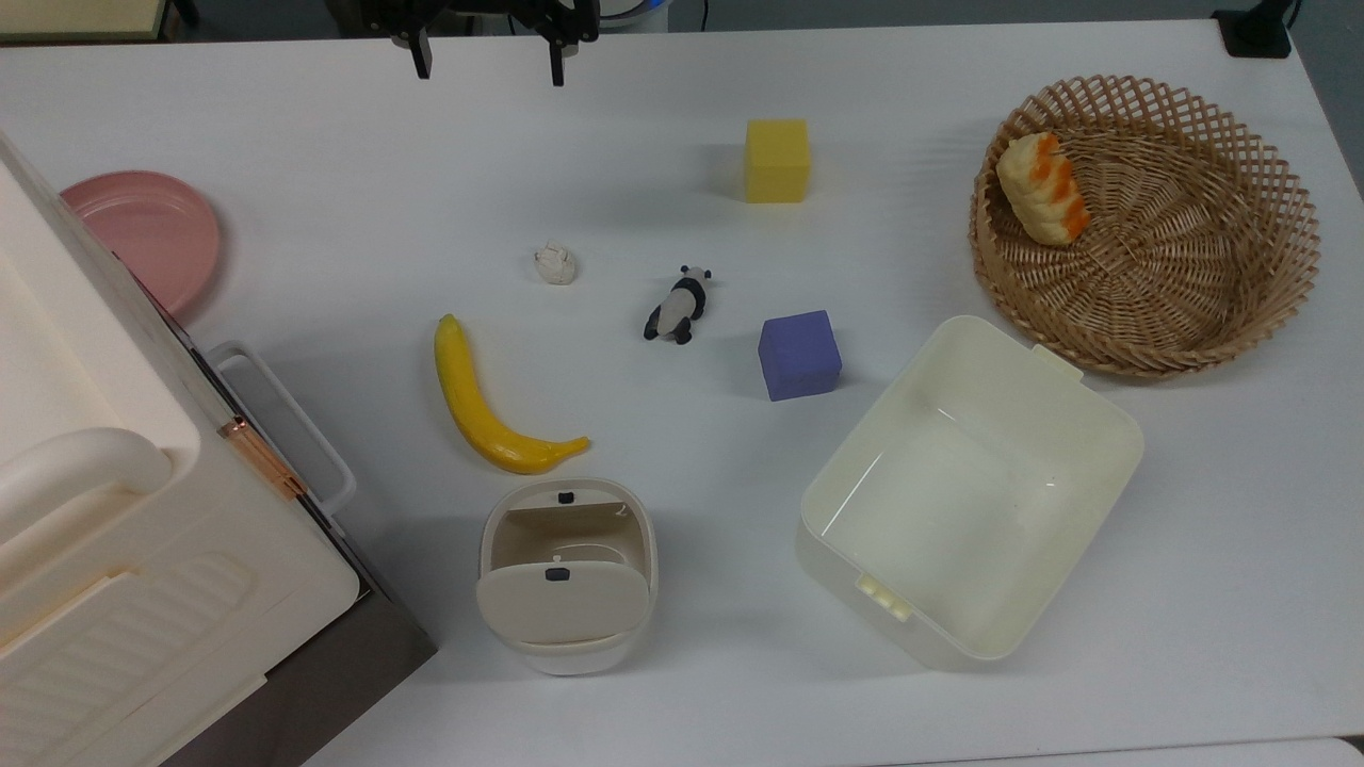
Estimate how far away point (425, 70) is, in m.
0.655
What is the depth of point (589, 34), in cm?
61.6
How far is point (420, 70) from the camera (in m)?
0.653
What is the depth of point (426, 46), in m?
0.652
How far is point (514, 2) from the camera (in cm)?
58.8
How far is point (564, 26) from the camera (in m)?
0.619
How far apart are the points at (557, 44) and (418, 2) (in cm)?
9.0
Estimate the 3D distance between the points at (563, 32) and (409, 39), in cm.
10.3
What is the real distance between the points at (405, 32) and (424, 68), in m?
0.036
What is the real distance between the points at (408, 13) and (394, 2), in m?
0.021
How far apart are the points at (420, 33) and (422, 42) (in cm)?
0.7
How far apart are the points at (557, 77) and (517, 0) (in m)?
0.074
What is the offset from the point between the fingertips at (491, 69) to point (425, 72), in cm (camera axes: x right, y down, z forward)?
-4.4, 0.5, -0.9
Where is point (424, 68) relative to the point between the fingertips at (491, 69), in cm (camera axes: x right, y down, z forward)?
-4.3, 0.4, -1.3
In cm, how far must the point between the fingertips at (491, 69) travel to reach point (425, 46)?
4.6
